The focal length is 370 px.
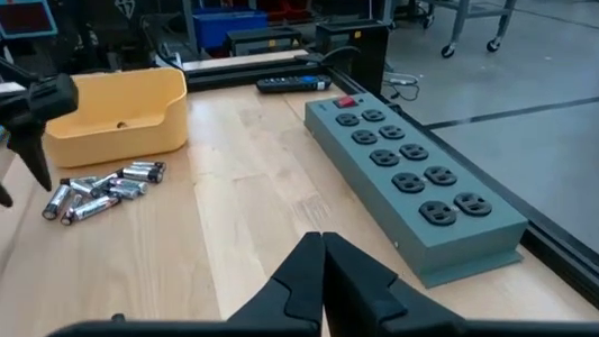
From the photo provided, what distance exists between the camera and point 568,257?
325mm

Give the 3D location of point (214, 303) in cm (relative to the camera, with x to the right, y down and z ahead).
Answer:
(-7.3, 11.6, 30.3)

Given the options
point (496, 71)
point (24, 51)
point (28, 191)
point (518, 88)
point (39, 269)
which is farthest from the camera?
point (496, 71)

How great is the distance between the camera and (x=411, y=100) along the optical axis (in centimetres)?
260.0

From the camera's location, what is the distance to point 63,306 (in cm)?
29.9

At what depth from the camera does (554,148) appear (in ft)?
6.731

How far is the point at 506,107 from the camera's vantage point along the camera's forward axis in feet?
8.159

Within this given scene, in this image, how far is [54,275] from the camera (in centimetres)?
32.6

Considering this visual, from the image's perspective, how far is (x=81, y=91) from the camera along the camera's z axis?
1.742 ft

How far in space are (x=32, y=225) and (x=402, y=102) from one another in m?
2.461

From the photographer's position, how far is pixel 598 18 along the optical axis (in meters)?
4.398

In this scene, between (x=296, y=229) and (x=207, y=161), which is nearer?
(x=296, y=229)

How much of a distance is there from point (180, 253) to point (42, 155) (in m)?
0.161

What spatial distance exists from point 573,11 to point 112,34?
5802 mm

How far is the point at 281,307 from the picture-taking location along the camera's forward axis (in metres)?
0.061

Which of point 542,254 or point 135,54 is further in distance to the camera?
point 135,54

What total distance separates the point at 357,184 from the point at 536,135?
220.6cm

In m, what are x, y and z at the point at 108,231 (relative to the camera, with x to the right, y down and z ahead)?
(-0.203, 0.067, 0.374)

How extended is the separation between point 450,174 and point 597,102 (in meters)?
2.880

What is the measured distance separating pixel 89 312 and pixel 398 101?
8.266 feet

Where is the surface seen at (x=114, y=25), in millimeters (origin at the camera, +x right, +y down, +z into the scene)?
(-297, -229, 576)

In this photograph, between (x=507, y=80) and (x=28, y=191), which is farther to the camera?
(x=507, y=80)

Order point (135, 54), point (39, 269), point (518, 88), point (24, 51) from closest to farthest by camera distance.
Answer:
point (39, 269), point (135, 54), point (24, 51), point (518, 88)
